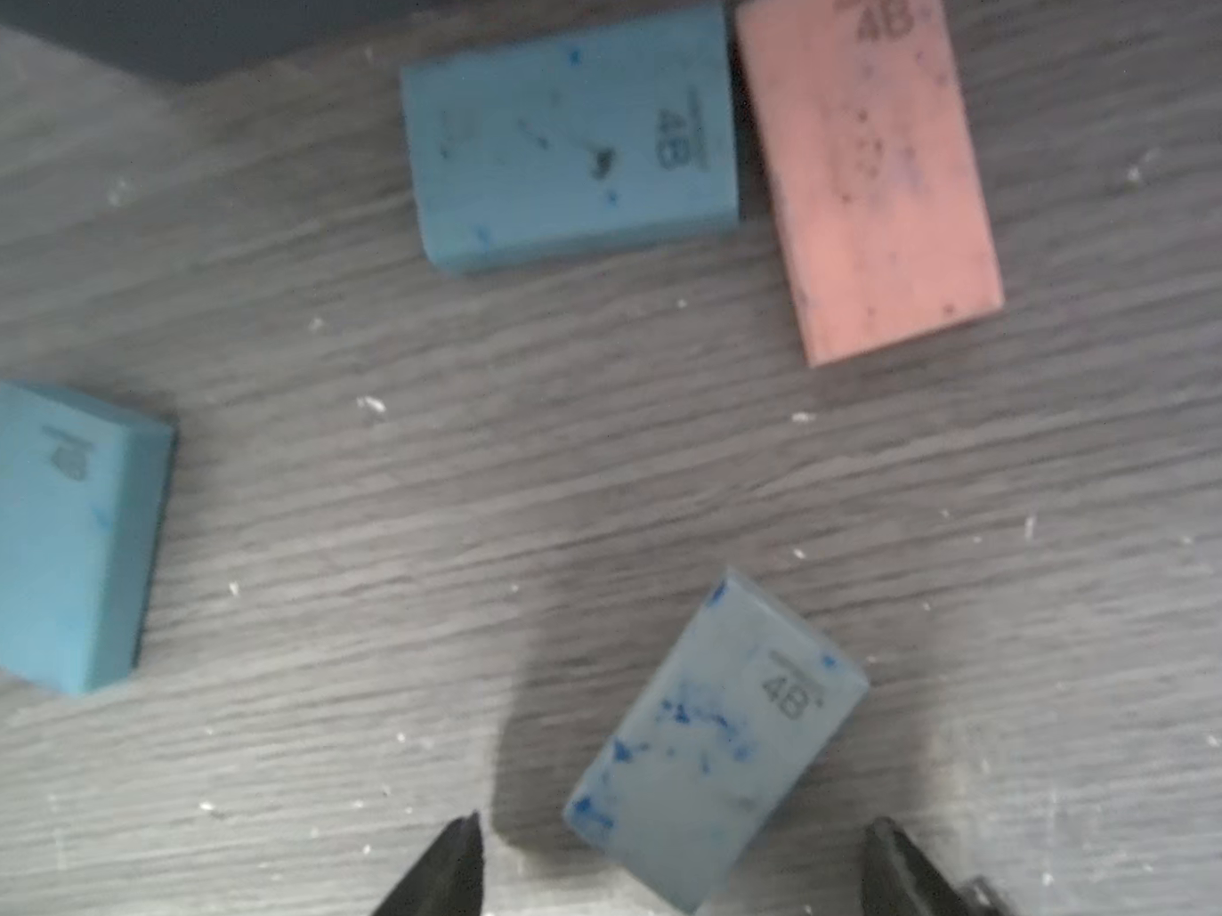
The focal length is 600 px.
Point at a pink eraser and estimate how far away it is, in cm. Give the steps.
Position in the image: (868, 159)
Edge pixels: (768, 178), (970, 133)
Size in the image = sqrt((970 - 768)**2 + (178 - 133)**2) = 207 px
True size ~ 2.5 cm
Depth = focal length * true size / size in the image = 600 * 2.5 / 207 = 7.2 cm
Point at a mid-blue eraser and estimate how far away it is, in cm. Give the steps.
Position in the image: (573, 141)
Edge pixels: (411, 165), (733, 113)
Size in the image = sqrt((733 - 411)**2 + (165 - 113)**2) = 326 px
True size ~ 4.3 cm
Depth = focal length * true size / size in the image = 600 * 4.3 / 326 = 7.9 cm
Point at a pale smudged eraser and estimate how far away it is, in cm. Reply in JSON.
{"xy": [711, 743], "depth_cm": 8.7}
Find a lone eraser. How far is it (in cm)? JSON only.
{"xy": [64, 540], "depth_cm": 9.3}
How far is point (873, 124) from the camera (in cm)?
7.4
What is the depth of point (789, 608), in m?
0.091
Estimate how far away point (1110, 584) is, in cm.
8.6
